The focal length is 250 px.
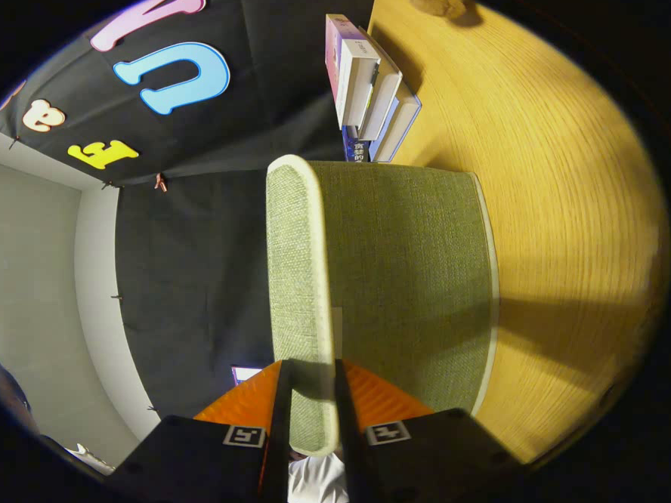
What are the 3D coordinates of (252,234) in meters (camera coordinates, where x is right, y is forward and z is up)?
(-0.381, 1.090, 0.092)

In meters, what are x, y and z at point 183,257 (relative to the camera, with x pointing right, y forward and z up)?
(-0.766, 1.094, -0.027)

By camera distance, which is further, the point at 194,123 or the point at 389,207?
the point at 194,123

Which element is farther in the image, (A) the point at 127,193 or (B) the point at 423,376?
(A) the point at 127,193

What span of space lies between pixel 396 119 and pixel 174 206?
1266 mm

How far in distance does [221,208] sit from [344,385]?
1198 mm

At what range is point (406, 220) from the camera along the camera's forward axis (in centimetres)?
16.3

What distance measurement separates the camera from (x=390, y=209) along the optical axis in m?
0.16

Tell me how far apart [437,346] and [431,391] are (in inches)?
1.78

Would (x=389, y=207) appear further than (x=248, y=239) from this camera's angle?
No

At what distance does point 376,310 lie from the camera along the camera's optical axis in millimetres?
151

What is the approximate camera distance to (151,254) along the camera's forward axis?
1103 mm

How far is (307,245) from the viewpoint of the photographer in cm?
11.6

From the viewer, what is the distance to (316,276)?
0.11m

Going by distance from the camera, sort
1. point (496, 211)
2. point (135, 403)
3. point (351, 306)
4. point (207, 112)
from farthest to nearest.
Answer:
point (135, 403) → point (207, 112) → point (496, 211) → point (351, 306)

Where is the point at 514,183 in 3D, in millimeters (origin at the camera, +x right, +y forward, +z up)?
(138, 147, 60)

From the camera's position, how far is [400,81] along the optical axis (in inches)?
8.81

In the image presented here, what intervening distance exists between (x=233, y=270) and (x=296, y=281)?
106.0 centimetres

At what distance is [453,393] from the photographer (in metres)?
0.16

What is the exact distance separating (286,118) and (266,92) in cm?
19.6

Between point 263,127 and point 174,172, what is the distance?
64.8 centimetres

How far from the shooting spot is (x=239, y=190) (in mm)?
1109

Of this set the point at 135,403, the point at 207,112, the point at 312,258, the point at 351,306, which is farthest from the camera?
the point at 135,403
